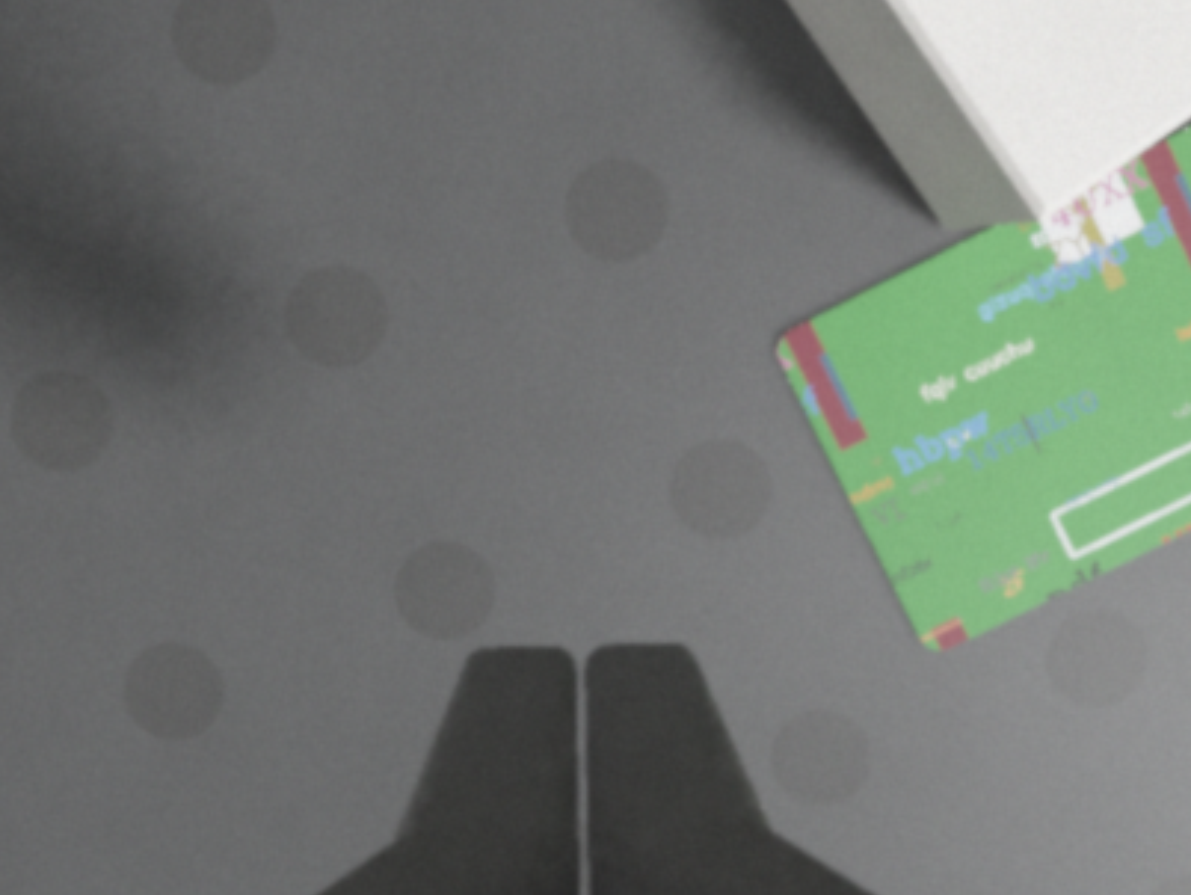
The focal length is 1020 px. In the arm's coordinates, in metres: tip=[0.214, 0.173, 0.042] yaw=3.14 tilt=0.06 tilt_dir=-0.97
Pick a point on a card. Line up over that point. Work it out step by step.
Card: pixel (1115, 366)
Going straight down, the gripper lands at: (592, 547)
Offset right in the picture ≈ 0.078 m
Offset up in the picture ≈ 0.026 m
Picture right, in the arm's axes = (cos(yaw), sin(yaw)) = (cos(3.14), sin(3.14)) = (-1.000, 0.002)
Picture up, in the arm's axes = (-sin(yaw), cos(yaw)) = (-0.002, -1.000)
Move = offset right · picture right + offset up · picture up = 0.078 · (-1.000, 0.002) + 0.026 · (-0.002, -1.000) = (-0.078, -0.026) m
Goal = tip + move = (0.214, 0.173) + (-0.078, -0.026) = (0.136, 0.147) m
Distance to move = √((-0.078)² + (-0.026)²) = 0.082 m
Lined up before moving (within 0.02 m)? 0.082 ≥ 0.02, so no
